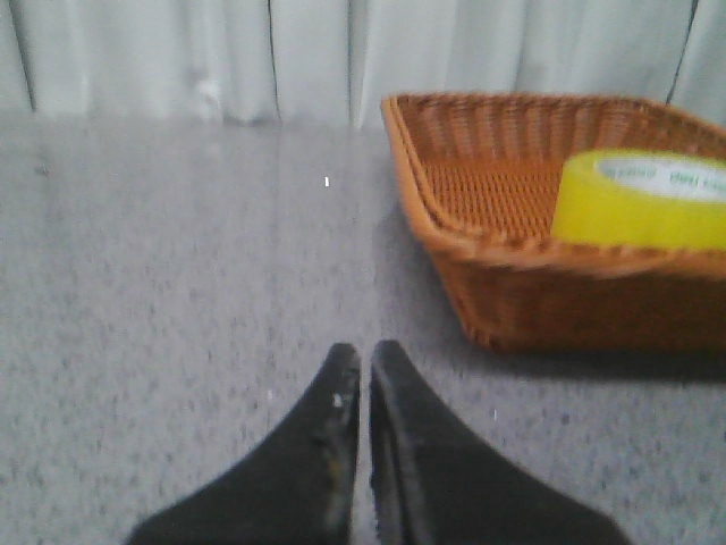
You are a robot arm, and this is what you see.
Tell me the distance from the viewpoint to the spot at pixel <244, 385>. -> Close to 9.0 in.
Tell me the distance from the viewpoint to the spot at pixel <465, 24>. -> Close to 23.0 in.
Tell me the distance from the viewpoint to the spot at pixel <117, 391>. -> Close to 8.7 in.
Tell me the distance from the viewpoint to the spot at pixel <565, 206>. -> Close to 11.7 in.
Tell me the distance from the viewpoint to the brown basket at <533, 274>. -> Close to 8.1 in.
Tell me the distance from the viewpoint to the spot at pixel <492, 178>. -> Close to 17.6 in.
